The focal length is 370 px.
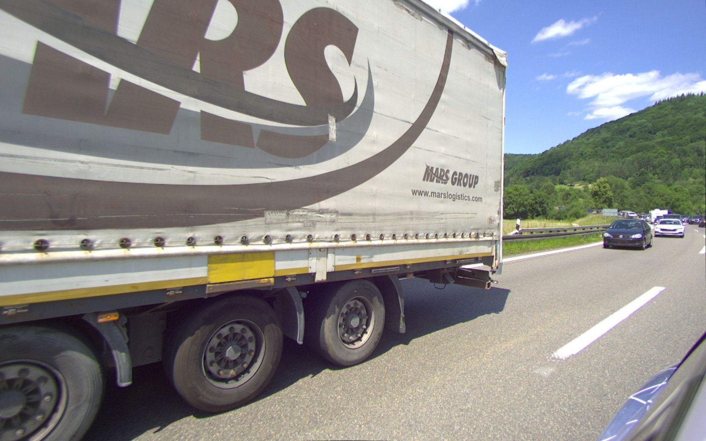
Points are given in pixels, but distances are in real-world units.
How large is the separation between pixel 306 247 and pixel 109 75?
5.97 ft

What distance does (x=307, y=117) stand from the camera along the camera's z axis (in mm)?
3199

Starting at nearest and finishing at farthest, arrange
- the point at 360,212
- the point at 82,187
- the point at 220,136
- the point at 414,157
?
the point at 82,187 < the point at 220,136 < the point at 360,212 < the point at 414,157

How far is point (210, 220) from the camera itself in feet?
8.65

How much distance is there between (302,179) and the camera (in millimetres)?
3168

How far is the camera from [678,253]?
48.3 ft

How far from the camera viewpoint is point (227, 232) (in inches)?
108

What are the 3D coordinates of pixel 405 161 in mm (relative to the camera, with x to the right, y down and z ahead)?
(631, -582, 4057)

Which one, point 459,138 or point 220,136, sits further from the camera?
point 459,138

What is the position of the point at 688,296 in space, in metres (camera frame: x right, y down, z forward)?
(6.44, 1.46, 6.89)

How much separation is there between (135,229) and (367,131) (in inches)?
88.2

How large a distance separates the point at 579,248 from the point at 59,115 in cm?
1932

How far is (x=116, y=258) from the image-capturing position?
2250 millimetres

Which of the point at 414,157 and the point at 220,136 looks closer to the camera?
the point at 220,136

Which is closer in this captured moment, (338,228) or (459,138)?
(338,228)

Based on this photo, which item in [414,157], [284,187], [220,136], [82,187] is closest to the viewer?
[82,187]

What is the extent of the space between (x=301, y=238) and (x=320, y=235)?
0.21 m

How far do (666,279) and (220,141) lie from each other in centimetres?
1073

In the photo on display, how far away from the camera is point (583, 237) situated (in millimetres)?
20925

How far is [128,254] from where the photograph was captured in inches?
89.6

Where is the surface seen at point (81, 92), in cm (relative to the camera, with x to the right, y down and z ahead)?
(-156, -70, 214)

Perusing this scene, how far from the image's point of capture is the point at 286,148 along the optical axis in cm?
305

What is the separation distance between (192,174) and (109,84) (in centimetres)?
69
